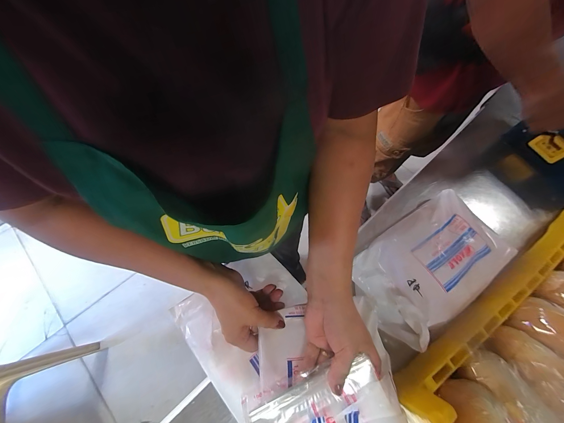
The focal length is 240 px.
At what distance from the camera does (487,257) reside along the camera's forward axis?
390 millimetres

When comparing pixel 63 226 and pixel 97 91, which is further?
pixel 63 226

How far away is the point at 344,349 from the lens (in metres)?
0.264

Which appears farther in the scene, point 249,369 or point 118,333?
point 118,333

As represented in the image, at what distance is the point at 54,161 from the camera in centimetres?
16.0

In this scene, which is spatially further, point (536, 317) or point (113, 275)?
point (113, 275)

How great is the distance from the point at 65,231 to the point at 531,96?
27.04 inches

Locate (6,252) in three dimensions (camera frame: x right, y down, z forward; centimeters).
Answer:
(-135.0, 20.3, 116.1)

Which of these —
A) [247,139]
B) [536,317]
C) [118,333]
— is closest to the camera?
[247,139]

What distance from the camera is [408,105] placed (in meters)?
0.638

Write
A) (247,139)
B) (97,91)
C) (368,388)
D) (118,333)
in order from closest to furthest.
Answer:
(97,91) < (247,139) < (368,388) < (118,333)

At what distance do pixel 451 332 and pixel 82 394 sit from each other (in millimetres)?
1184

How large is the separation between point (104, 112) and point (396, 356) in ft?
1.488

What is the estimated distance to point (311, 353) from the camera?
1.004ft

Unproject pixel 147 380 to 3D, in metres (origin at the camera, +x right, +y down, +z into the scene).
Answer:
(-0.506, 0.634, 0.890)

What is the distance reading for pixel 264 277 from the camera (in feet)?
1.291

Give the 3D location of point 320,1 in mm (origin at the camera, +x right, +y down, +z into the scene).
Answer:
(23, -124, 140)

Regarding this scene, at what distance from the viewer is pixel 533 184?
530mm

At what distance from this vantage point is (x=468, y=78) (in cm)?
52.9

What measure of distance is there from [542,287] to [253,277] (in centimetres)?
44.6

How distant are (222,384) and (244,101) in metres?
0.360

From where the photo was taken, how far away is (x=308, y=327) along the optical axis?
299 millimetres

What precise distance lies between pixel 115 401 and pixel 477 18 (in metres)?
1.390
